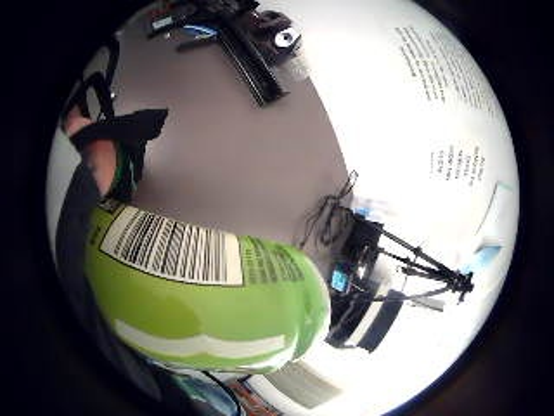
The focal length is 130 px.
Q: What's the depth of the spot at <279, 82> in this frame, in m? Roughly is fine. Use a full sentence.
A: The spot at <279, 82> sits 0.21 metres from the camera.
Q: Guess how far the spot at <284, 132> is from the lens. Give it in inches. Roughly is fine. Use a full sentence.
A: The distance from the camera to the spot at <284, 132> is 11 inches.
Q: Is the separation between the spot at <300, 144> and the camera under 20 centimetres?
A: No.
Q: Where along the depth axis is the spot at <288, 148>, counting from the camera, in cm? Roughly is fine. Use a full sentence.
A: The range from the camera to the spot at <288, 148> is 30 centimetres.
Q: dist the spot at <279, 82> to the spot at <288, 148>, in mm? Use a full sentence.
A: The segment joining the spot at <279, 82> and the spot at <288, 148> has a length of 150 millimetres.
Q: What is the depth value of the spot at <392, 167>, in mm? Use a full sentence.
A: The camera is separated from the spot at <392, 167> by 348 millimetres.
